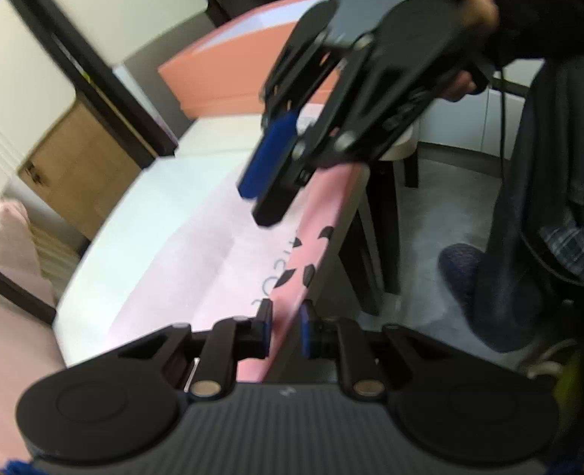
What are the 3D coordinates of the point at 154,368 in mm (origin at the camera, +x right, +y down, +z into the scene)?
(-37, 35, 62)

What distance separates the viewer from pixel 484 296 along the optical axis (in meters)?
0.377

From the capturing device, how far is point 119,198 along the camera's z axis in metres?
0.806

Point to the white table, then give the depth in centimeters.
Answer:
(172, 202), 32.3 centimeters

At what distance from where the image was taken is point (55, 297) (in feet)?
1.311

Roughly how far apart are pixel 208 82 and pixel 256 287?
327 millimetres

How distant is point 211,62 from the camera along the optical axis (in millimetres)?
318

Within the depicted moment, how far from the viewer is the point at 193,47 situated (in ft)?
1.384

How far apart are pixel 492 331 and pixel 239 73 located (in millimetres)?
570

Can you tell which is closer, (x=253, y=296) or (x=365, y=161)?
(x=365, y=161)

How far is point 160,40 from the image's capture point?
16.97 inches

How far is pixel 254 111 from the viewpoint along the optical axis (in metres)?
0.367

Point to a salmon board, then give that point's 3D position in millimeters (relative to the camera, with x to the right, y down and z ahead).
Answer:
[224, 78], at (-93, -222, 336)

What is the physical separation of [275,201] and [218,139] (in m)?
0.267

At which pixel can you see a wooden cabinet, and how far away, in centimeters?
[74,161], 63.7 centimeters

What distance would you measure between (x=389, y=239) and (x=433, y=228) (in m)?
0.314

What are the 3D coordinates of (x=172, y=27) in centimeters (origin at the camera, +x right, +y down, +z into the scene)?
(-22.4, -39.8, 37.7)

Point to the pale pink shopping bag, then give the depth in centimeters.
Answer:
(217, 263), 23.7 centimeters

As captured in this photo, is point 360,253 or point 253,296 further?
point 360,253

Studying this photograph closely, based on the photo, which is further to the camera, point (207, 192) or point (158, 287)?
point (207, 192)

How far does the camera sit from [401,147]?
25.0cm
